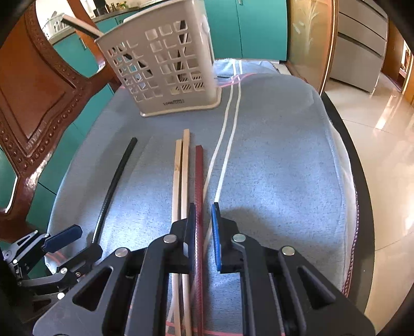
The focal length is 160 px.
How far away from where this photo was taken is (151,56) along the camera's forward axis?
148 mm

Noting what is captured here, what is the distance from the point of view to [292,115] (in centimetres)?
16.1

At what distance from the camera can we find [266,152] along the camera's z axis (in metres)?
0.15

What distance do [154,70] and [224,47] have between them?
1398 millimetres

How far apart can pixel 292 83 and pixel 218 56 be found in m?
1.41

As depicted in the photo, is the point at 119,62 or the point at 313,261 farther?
the point at 119,62

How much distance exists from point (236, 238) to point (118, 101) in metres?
0.30

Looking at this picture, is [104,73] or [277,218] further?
[104,73]

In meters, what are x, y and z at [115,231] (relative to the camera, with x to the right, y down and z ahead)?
(-0.094, 0.067, 0.139)

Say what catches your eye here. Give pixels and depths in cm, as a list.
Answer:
- dark red chopstick [199, 181]: 15.2 cm

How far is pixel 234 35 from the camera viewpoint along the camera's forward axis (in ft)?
3.30

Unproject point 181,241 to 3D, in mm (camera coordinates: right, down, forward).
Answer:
(-13, 40, 79)

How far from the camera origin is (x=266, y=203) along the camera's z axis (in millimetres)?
127

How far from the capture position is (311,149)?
0.14 metres

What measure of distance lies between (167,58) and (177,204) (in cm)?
16.4

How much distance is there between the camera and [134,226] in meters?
0.14

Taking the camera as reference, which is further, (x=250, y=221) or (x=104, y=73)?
(x=104, y=73)

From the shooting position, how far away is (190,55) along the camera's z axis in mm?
147
